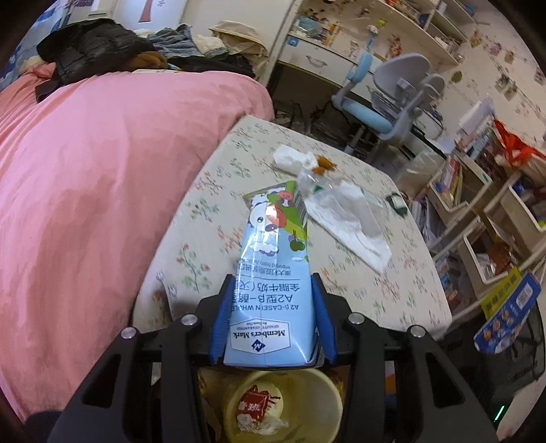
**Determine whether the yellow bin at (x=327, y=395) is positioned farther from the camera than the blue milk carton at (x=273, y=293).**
yes

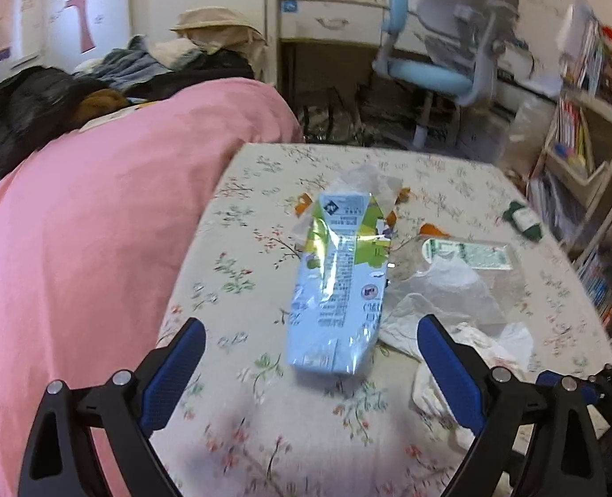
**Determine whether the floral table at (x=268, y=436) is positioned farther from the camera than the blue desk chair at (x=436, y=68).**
no

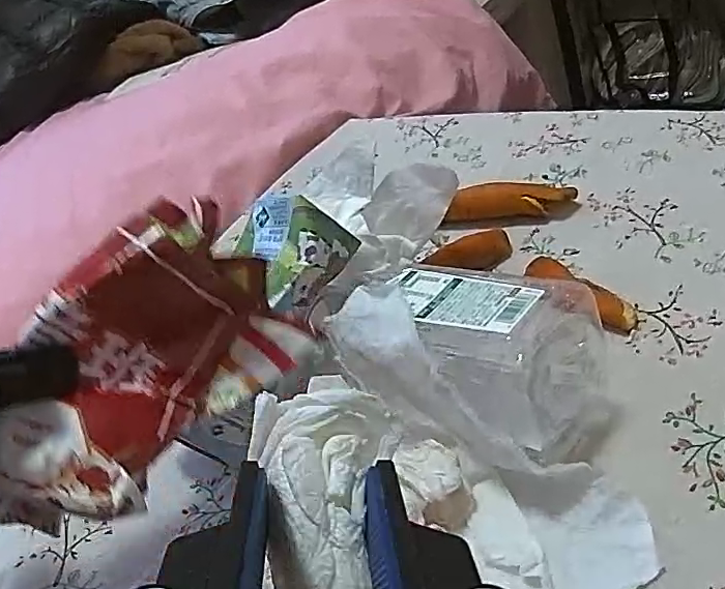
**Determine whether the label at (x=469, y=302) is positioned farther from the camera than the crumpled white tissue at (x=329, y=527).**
yes

